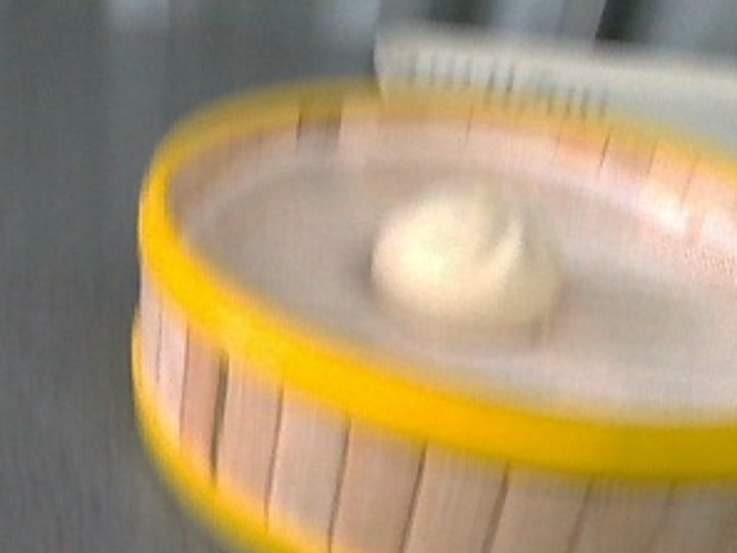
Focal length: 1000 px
Let me know the depth of the surface at (409, 21). No need to be exact. Reply in plain English. -> 29 in from the camera.
Let me know the depth of the surface at (95, 200). No need to be exact. Reply in plain English. -> 17 in from the camera.
Let me know the depth of the surface at (43, 3). No need to be exact. Reply in plain English. -> 28 in from the camera.
Let me know the depth of the surface at (683, 173). No need to be exact. Reply in plain English. -> 15 in from the camera.
Let me know the depth of the surface at (471, 255). No need to be exact. Reply in plain English. -> 12 in from the camera.
